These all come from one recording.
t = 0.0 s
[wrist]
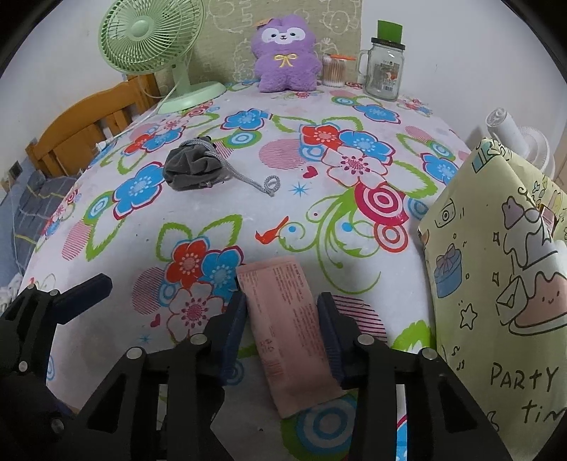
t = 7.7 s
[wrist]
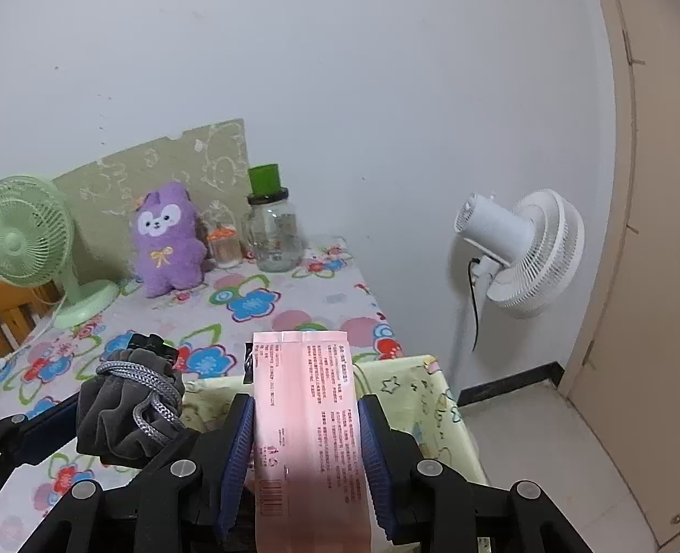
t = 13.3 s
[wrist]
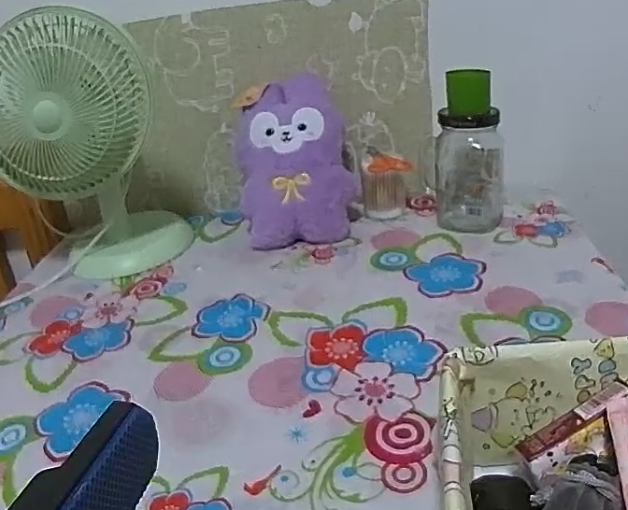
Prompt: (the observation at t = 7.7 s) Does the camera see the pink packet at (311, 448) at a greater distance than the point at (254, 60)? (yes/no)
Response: no

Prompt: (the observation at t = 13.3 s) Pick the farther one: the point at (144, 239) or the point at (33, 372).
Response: the point at (144, 239)

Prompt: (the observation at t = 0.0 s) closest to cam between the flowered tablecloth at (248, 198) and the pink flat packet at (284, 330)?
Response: the pink flat packet

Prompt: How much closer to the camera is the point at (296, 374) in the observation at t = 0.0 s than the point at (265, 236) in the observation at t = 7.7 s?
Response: 46.9 cm

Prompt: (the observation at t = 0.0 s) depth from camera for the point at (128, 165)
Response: 24.9 cm

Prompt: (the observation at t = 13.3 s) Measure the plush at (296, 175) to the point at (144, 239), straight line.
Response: 21.3 cm

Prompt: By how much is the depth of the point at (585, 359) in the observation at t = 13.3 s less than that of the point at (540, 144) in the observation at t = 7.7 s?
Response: 44.2 cm

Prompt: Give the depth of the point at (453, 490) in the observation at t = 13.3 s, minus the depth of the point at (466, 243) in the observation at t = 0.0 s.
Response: 13.0 cm

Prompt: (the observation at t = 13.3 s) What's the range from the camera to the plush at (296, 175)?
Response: 67.0 cm

